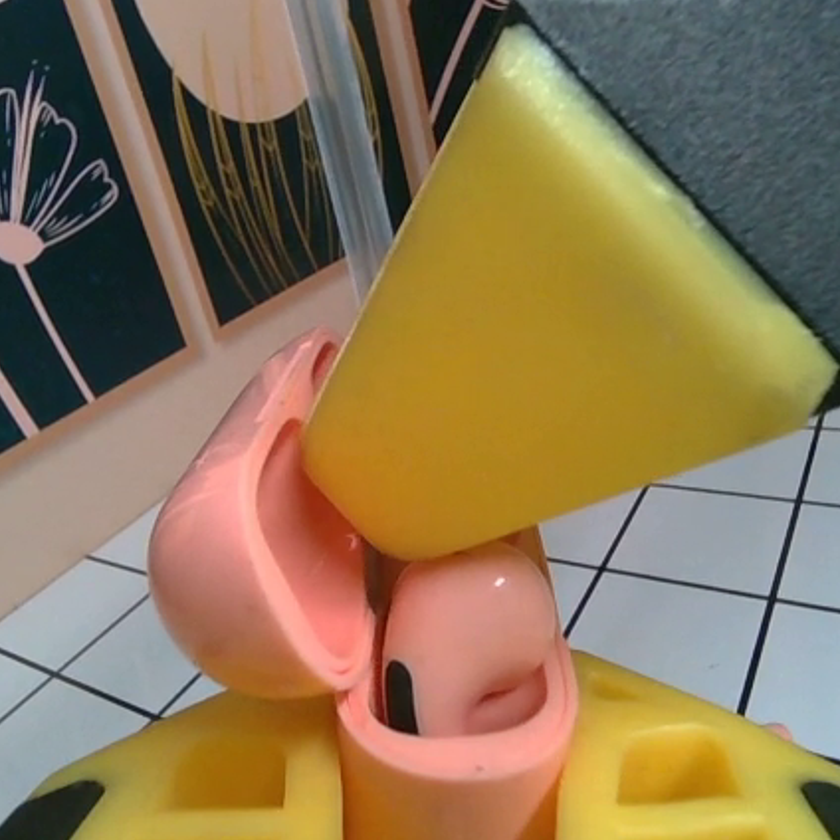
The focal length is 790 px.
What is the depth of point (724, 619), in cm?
43.4
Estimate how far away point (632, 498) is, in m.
0.555
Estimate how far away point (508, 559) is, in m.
0.069
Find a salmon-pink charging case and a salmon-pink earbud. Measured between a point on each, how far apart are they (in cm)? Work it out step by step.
Salmon-pink charging case: at (258, 565), depth ≈ 5.6 cm
Salmon-pink earbud: at (474, 627), depth ≈ 6.6 cm
Gap across the image ≈ 1.8 cm
Depth gap = 6.6 - 5.6 = 1.0 cm
Distance = √(gap across the image² + depth gap²) = √(1.8² + 1.0²) = 2.1 cm
